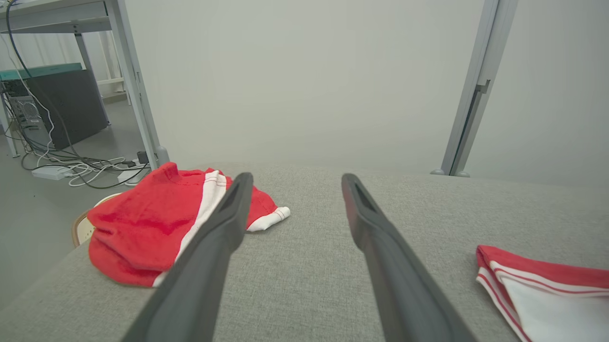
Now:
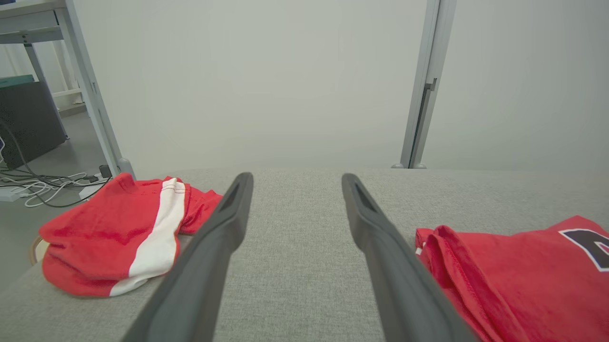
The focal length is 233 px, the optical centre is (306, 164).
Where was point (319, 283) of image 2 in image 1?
[370, 296]
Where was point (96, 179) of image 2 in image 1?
[134, 165]
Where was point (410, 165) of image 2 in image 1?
[451, 172]
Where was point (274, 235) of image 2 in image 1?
[318, 238]
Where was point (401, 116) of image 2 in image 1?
[446, 119]
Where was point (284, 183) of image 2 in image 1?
[324, 182]
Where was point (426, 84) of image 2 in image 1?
[477, 86]
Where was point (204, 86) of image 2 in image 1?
[243, 79]
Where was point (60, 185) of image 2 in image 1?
[100, 168]
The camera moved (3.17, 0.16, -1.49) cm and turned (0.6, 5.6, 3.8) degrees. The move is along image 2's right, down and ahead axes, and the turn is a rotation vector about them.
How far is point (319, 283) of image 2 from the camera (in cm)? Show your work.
Same point in image 1: (370, 296)
Lens distortion: small
With the camera's turn undone = (370, 296) rotated by (-0.6, -5.6, -3.8) degrees = (355, 292)
Disparity in x = 355 − 319 = 36 px
Pixels from centre = 355 − 306 = 49 px
Depth = (focal length × move right − pixels from centre × move ahead) / disparity = (233 × 3.17 − 49 × (-1.49)) / 36 = (738.61 − (-73.01)) / 36 = 811.62 / 36 = 22.5 cm
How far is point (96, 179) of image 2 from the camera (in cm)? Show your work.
Same point in image 1: (134, 165)
Lens distortion: too large to triangulate
Depth ≈ 114.5 cm
